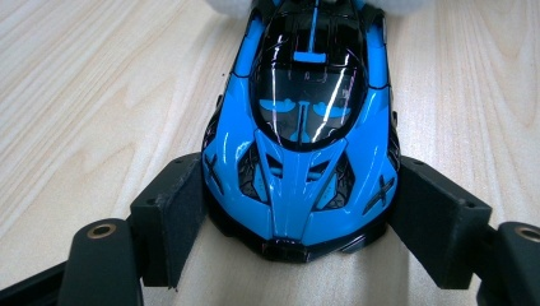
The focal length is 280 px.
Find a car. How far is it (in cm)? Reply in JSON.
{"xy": [301, 156], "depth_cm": 8.1}
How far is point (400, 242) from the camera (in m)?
0.098
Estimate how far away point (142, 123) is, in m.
0.131
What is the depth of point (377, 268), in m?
0.095
